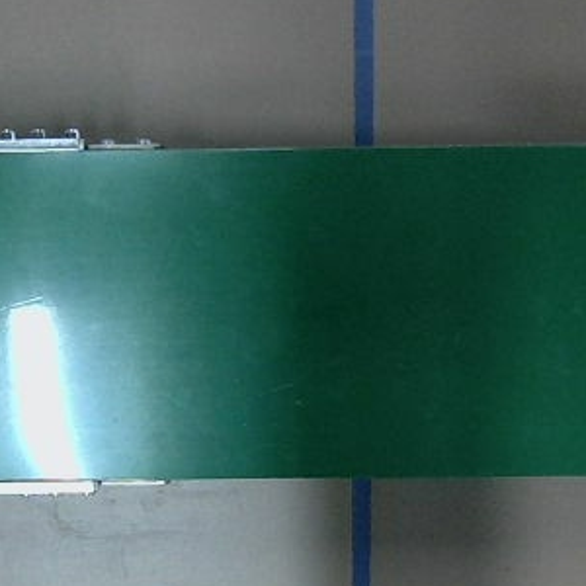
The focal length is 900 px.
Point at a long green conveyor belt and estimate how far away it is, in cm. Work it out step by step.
Pixel: (385, 311)
Opposite edges: (375, 149), (376, 475)
Size in pixels = sqrt((376 - 375)**2 + (475 - 149)**2) = 326 px
Actual size ~ 14.4 cm
Depth = focal length * actual size / size in pixels = 900 * 14.4 / 326 = 39.8 cm
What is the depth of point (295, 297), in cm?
40.0
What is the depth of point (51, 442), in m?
0.414
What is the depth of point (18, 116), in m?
0.458
